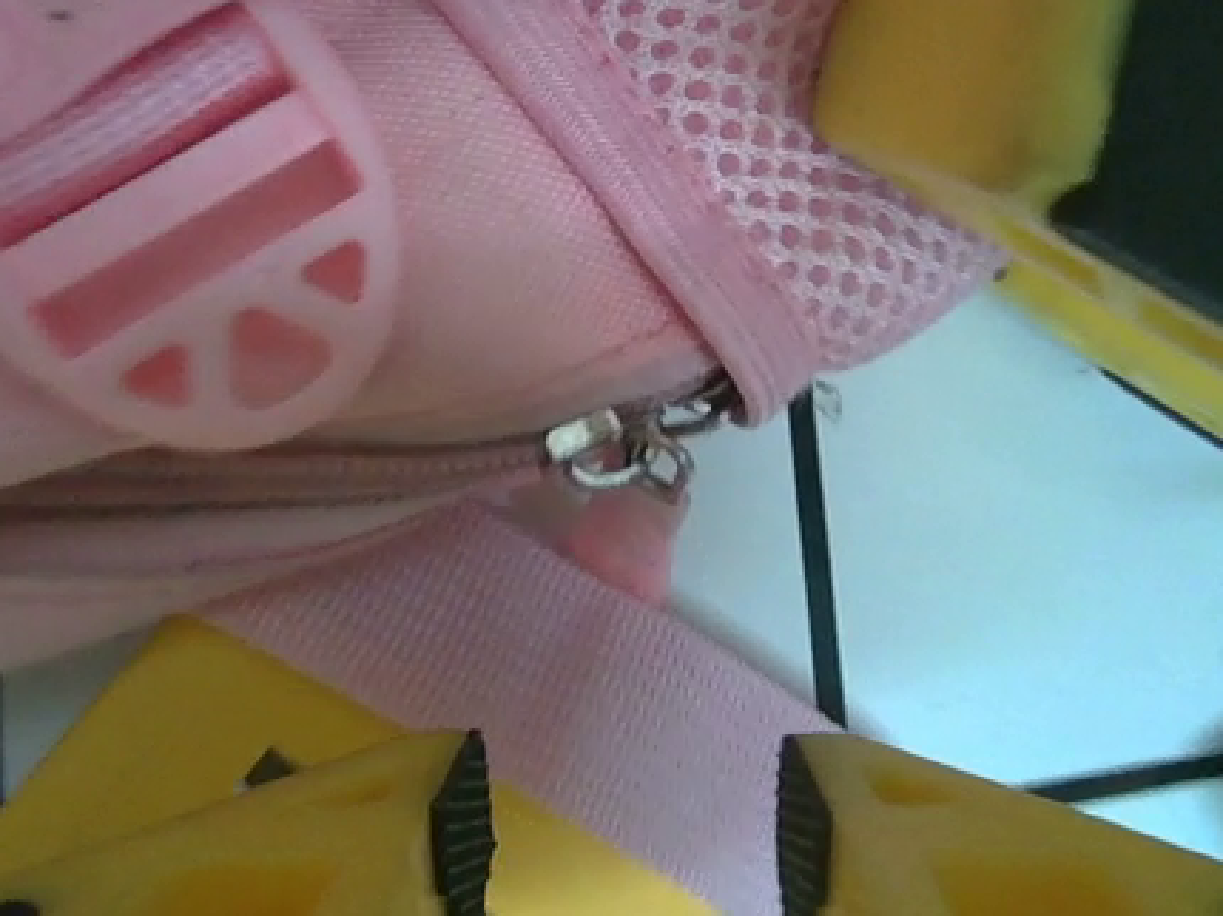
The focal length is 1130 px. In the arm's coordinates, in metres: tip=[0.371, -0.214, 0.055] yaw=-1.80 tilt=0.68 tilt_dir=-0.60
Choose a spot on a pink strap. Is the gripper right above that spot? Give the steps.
Pink strap: pixel (564, 695)
Spot straight below the gripper: (535, 723)
Error right in the picture: about 0.003 m
Error up in the picture: about 0.003 m
Picture right, in the arm's axes = (cos(yaw), sin(yaw)) = (cos(-1.80), sin(-1.80)) = (-0.227, -0.974)
Picture up, in the arm's axes = (-sin(yaw), cos(yaw)) = (0.974, -0.227)
Move = error right * picture right + error up * picture up = 0.003 * (-0.227, -0.974) + 0.003 * (0.974, -0.227) = (0.002, -0.004) m
New position = tip + move = (0.371, -0.214) + (0.002, -0.004) = (0.373, -0.218) m
Length of the move = sqrt(0.002^2 + (-0.004)^2) = 0.004 m
Lined up (within 0.02 m)? 0.004 < 0.02, so yes
